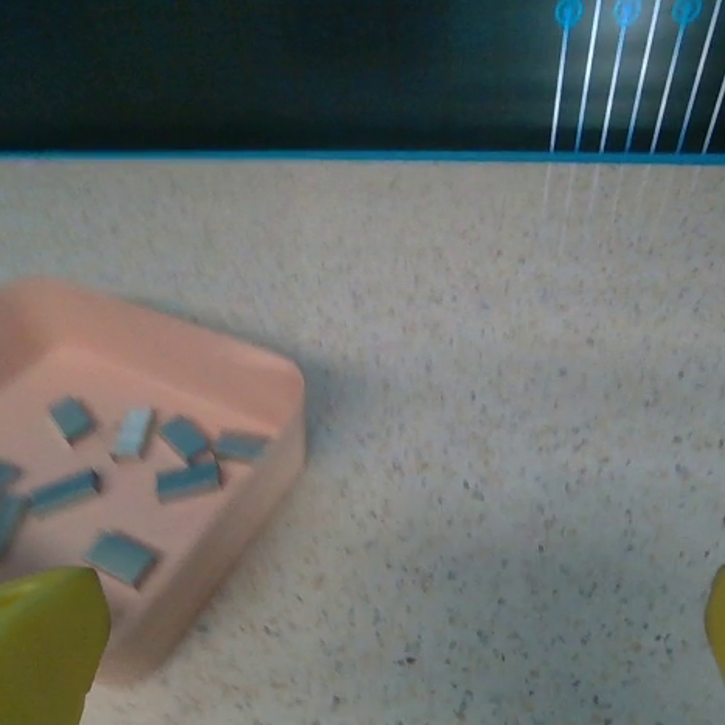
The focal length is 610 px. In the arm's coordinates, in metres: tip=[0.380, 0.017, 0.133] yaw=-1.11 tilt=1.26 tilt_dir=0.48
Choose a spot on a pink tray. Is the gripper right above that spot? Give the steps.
Pink tray: pixel (39, 342)
Where the gripper would land: below the picture
Error right in the picture ≈ -0.192 m
Error up in the picture ≈ 0.193 m
Picture right, in the arm's axes = (cos(yaw), sin(yaw)) = (cos(-1.11), sin(-1.11)) = (0.445, -0.896)
Picture up, in the arm's axes = (-sin(yaw), cos(yaw)) = (0.896, 0.445)
Move = error right × picture right + error up × picture up = -0.192 × (0.445, -0.896) + 0.193 × (0.896, 0.445) = (0.087, 0.258) m
New position = tip + move = (0.380, 0.017) + (0.087, 0.258) = (0.467, 0.275) m
Distance to move = √(0.087² + 0.258²) = 0.272 m
Lined up (within 0.02 m)? 0.272 ≥ 0.02, so no
